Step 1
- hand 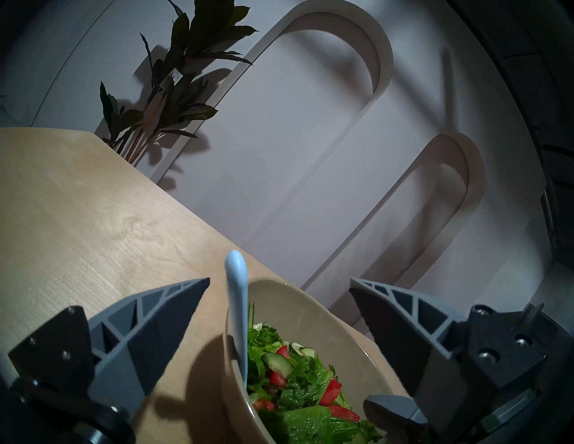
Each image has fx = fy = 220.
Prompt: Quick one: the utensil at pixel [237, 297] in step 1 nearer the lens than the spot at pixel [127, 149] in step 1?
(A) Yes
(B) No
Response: (A) Yes

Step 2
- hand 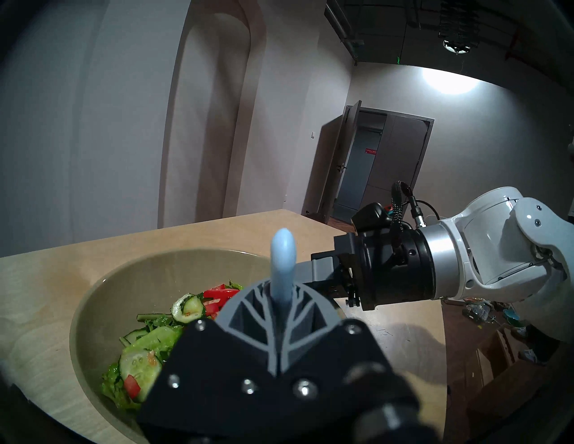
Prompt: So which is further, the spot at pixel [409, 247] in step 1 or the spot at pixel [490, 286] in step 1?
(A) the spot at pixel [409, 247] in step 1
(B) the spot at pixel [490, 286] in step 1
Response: (B) the spot at pixel [490, 286] in step 1

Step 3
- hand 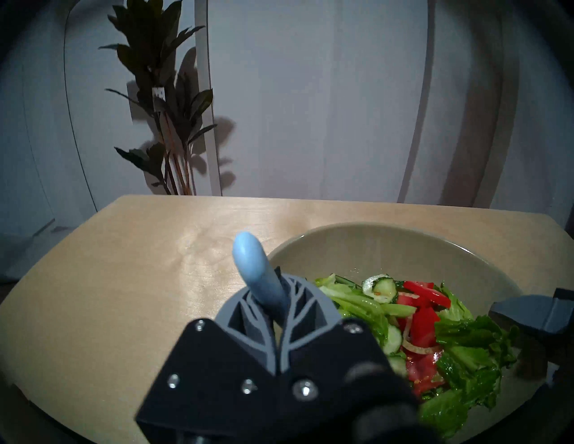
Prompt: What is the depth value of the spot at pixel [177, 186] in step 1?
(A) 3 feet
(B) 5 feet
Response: (B) 5 feet

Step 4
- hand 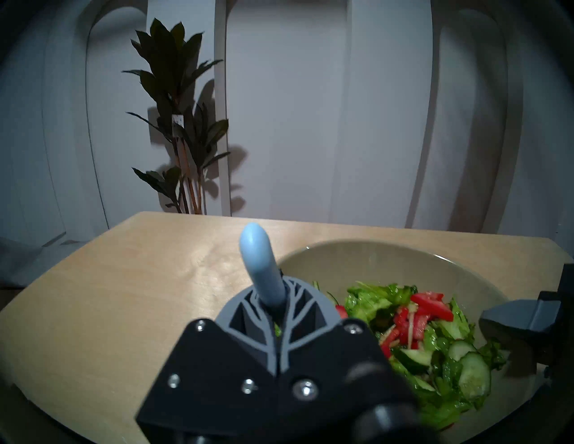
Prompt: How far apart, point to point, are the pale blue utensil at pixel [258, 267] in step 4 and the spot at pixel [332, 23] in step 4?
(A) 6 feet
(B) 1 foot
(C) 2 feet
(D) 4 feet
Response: (A) 6 feet

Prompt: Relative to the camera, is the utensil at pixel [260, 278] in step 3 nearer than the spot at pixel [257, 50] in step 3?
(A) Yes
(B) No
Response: (A) Yes

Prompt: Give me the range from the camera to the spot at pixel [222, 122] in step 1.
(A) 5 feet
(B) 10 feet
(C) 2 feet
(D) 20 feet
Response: (A) 5 feet

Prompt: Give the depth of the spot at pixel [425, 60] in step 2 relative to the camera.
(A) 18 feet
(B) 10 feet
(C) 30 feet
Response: (B) 10 feet

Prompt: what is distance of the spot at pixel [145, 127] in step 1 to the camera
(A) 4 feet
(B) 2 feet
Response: (A) 4 feet

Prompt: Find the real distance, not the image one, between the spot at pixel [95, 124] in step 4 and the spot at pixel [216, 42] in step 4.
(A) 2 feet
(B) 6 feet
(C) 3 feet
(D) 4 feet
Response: (D) 4 feet

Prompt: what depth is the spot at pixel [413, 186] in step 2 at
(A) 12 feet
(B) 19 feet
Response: (A) 12 feet

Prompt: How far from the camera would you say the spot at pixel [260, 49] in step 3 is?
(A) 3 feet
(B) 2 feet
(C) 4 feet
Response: (C) 4 feet

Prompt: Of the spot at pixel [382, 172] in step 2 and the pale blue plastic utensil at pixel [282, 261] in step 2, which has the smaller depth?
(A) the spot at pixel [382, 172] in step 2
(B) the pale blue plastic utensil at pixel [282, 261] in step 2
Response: (B) the pale blue plastic utensil at pixel [282, 261] in step 2

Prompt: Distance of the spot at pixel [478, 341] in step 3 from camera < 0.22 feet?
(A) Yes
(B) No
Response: (B) No

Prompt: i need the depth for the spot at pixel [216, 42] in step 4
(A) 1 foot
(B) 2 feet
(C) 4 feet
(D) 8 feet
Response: (C) 4 feet

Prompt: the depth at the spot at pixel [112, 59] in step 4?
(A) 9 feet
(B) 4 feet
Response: (B) 4 feet

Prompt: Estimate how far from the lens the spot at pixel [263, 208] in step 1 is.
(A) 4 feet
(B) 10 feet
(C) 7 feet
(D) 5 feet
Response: (D) 5 feet

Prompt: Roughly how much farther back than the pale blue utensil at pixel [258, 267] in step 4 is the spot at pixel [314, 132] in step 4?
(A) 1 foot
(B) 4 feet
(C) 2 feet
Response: (B) 4 feet

